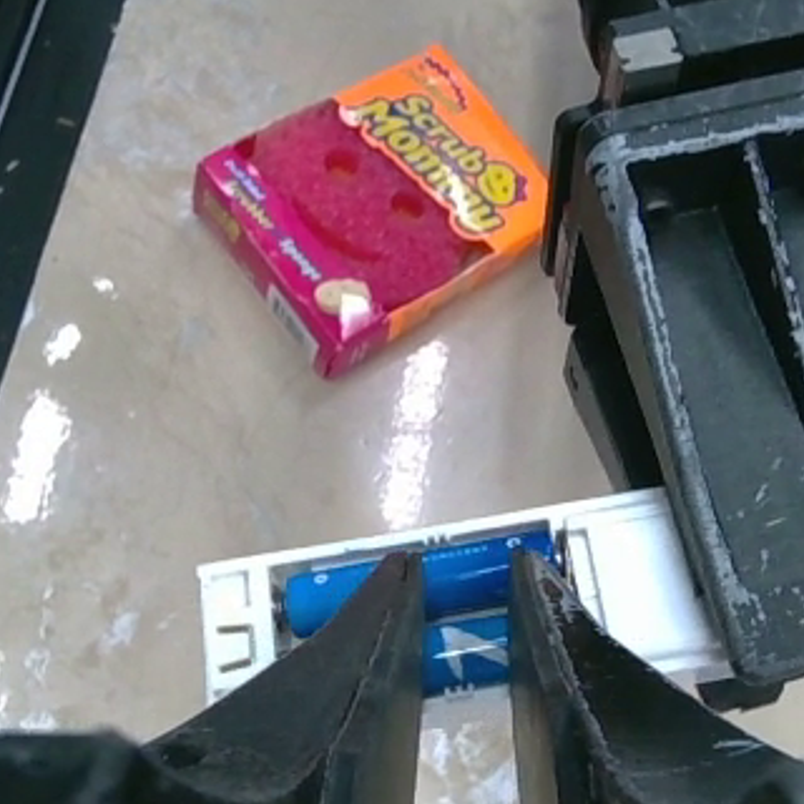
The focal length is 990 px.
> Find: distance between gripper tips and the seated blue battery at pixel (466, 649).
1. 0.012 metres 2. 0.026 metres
1. 0.012 metres
